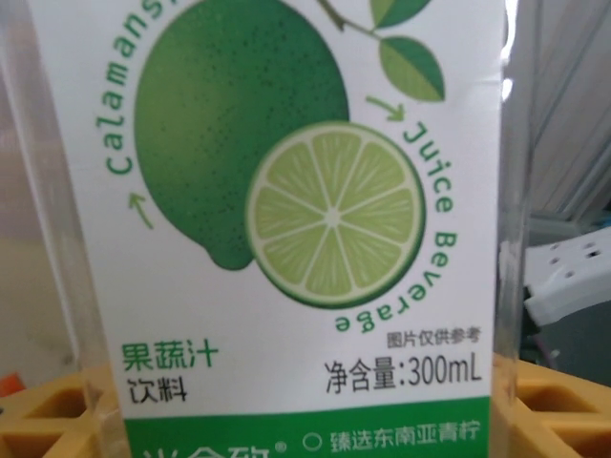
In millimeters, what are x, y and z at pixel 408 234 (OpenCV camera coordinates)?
(13, 1, 46)

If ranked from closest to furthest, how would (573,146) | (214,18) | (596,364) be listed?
(214,18)
(596,364)
(573,146)

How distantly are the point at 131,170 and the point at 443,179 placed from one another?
0.124 ft

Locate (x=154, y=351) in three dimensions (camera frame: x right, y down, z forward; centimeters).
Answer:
(-2.0, 1.7, 4.9)

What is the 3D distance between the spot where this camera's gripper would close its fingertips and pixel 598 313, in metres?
0.625

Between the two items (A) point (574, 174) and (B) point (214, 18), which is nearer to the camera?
(B) point (214, 18)

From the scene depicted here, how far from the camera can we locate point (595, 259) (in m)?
0.325

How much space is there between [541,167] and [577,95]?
0.123m

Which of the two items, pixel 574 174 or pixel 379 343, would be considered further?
pixel 574 174

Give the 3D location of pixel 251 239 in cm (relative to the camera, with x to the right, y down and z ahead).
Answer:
(-0.6, 0.2, 4.6)

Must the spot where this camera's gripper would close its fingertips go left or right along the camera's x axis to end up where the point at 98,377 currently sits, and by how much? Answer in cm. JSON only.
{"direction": "left", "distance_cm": 2.9}

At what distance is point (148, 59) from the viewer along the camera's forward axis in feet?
0.135

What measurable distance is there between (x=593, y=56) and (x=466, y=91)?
64.0 centimetres

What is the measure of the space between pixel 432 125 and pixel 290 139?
0.017 m

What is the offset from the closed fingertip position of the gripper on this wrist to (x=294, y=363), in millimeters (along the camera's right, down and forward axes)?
(-2, -16, -44)

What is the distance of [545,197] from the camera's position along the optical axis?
0.660 m

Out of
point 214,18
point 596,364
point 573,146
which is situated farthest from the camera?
point 573,146

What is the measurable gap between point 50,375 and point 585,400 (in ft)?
1.693

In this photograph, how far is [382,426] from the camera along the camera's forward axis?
0.052m

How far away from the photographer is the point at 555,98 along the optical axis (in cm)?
55.0

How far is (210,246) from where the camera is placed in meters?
0.046

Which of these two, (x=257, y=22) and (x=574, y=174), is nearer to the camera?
(x=257, y=22)

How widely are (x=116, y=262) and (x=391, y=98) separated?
0.129 ft

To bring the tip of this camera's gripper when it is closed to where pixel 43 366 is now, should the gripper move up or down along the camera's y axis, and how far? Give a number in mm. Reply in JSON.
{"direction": "down", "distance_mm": 130}

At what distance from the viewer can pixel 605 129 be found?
0.568 m

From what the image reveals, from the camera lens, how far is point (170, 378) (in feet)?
0.164

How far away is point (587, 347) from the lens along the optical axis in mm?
496
